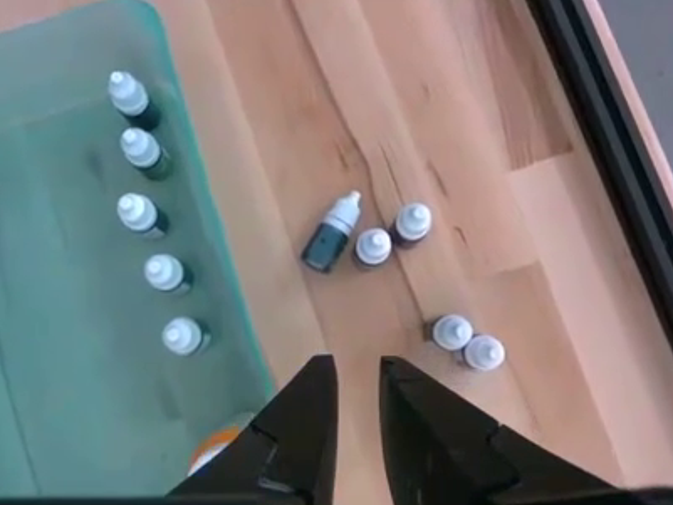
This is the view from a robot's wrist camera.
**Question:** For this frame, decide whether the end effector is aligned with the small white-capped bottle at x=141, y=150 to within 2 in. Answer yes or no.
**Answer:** No.

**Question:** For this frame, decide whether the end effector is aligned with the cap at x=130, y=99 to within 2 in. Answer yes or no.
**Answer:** No.

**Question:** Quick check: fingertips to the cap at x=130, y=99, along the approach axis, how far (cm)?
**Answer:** 20.6

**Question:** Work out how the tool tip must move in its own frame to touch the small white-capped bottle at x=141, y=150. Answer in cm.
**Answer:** 10.0 left / 2.5 up / 19.2 forward

